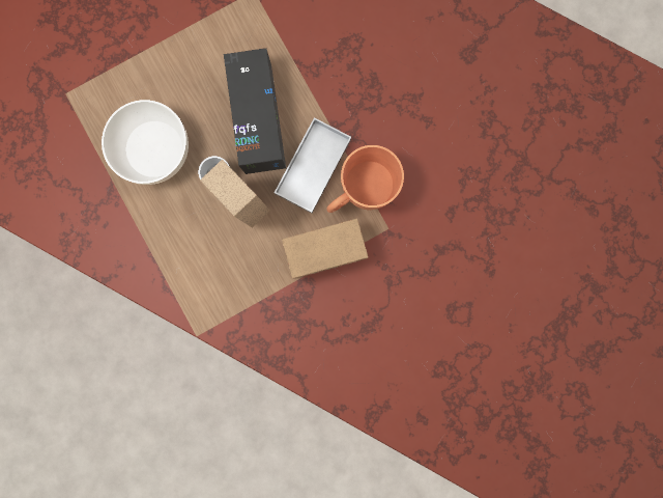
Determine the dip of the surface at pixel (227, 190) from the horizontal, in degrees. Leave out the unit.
0
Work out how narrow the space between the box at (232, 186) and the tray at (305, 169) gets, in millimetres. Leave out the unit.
22
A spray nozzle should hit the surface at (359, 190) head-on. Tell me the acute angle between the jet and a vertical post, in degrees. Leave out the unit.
0
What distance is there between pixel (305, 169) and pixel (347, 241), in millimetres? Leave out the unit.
142
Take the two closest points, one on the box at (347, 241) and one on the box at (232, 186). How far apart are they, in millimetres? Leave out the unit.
50
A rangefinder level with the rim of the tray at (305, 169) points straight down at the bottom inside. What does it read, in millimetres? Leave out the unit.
15
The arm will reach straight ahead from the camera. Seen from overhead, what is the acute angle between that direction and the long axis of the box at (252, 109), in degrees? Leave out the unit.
4
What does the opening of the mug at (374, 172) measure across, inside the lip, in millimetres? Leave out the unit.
81
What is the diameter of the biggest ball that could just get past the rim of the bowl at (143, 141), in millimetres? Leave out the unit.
115
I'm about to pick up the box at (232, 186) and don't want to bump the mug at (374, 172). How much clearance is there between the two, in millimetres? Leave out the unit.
85
